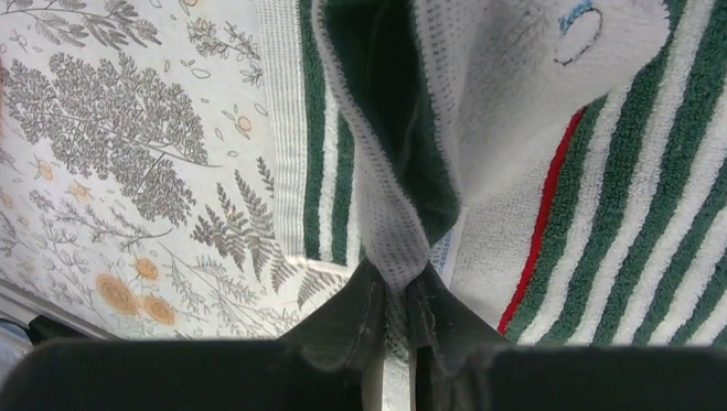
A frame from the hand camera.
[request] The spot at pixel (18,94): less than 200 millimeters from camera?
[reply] No
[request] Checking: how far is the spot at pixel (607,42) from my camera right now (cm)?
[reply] 11.6
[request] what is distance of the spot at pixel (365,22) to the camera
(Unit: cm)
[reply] 11.1
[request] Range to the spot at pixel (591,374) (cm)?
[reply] 3.2
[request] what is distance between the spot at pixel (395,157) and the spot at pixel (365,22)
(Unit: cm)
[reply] 3.2
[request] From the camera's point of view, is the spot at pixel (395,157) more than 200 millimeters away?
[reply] No
